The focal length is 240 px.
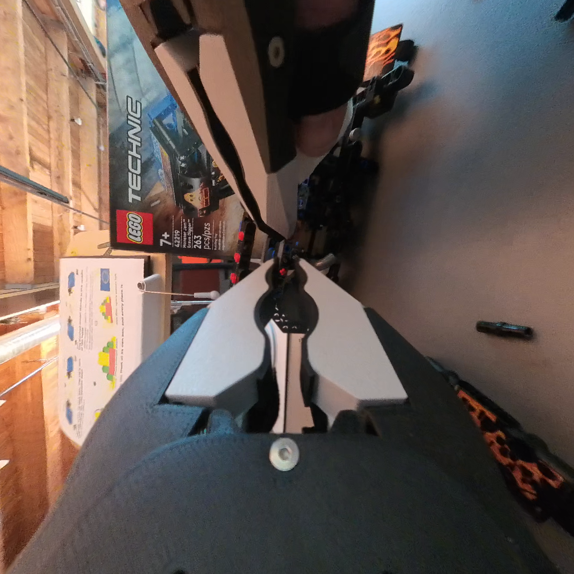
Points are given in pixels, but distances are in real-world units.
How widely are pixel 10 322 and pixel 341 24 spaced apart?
4550 millimetres

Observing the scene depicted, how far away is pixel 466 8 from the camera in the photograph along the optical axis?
0.365ft

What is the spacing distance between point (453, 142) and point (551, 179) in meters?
0.05

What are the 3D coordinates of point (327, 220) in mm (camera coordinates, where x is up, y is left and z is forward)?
(46, -28, 167)

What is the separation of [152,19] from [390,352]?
13.9cm

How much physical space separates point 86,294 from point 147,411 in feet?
1.28

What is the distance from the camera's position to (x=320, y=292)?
0.340 ft

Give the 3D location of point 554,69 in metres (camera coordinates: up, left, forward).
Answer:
(0.075, -0.092, 0.083)

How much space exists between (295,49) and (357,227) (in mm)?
127

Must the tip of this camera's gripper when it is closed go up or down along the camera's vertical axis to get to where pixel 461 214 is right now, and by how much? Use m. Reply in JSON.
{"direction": "up", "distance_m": 0.018}

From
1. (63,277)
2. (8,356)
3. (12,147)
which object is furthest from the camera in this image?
(12,147)

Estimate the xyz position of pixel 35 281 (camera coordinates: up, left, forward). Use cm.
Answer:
(8.5, 410.7, 393.1)

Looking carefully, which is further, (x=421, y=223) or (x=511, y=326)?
(x=421, y=223)

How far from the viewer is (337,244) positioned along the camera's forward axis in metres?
0.18

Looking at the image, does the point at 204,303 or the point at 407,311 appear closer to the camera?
the point at 407,311

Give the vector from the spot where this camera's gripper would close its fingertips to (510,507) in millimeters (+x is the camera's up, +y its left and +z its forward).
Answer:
(-57, -42, -106)

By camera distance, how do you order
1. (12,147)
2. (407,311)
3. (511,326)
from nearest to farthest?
1. (511,326)
2. (407,311)
3. (12,147)

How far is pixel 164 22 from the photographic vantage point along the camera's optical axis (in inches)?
3.36

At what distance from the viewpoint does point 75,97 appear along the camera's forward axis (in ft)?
15.01

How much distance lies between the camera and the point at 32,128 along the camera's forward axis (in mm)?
3754

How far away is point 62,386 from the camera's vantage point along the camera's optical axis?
15.37 inches

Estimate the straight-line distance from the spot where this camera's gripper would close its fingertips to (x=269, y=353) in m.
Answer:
0.08

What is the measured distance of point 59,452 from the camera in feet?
14.05

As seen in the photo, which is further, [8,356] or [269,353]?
[8,356]

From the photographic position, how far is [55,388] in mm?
4033

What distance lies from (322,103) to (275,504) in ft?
0.36

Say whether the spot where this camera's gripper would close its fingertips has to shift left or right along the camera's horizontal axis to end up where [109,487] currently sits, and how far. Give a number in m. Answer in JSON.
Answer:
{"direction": "left", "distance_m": 0.035}
